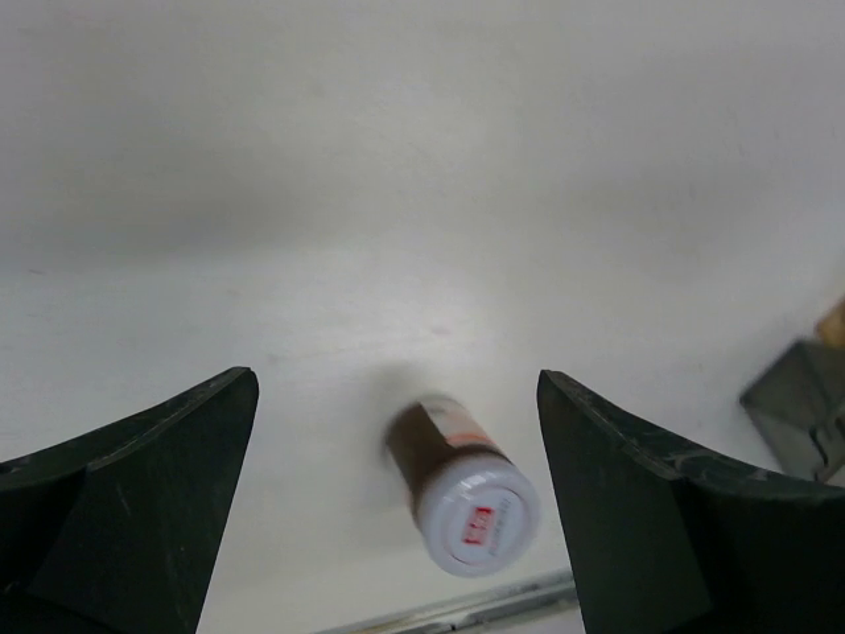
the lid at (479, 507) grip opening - 0.059 m.
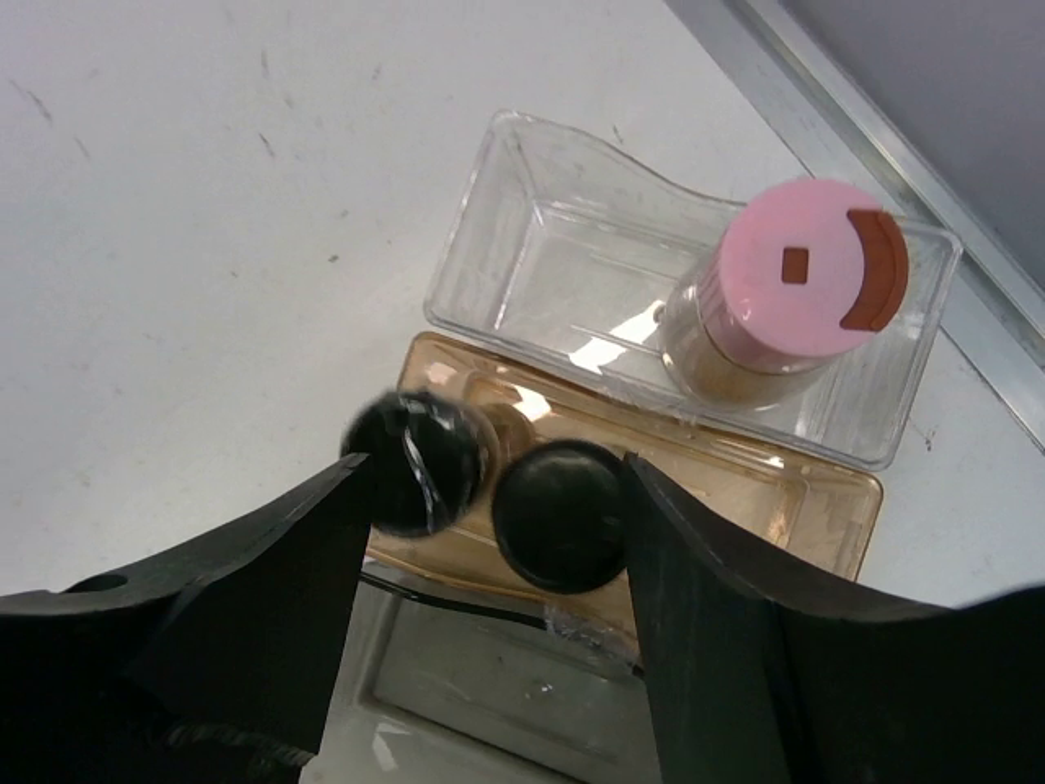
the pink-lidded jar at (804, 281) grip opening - 0.042 m.
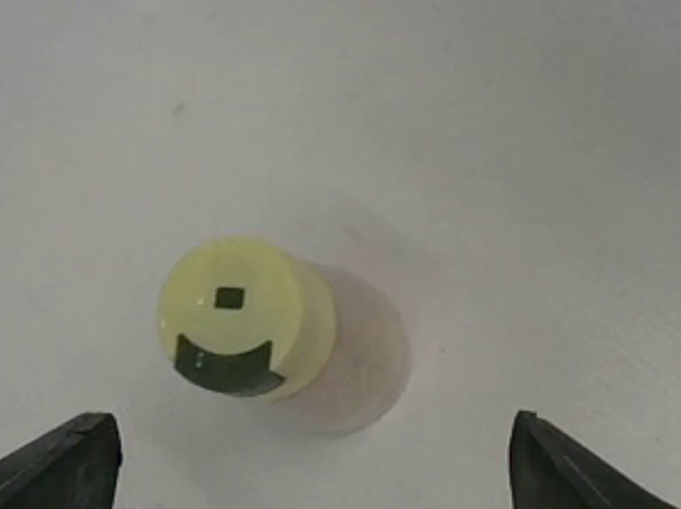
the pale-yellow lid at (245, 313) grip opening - 0.054 m.
